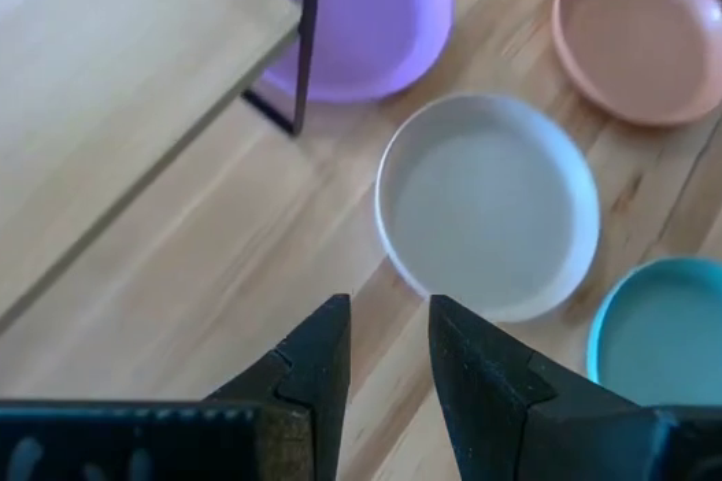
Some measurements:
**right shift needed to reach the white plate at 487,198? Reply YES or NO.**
YES.

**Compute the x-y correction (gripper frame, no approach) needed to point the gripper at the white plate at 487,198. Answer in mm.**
right by 99, then down by 40

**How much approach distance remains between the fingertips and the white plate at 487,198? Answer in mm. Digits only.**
264

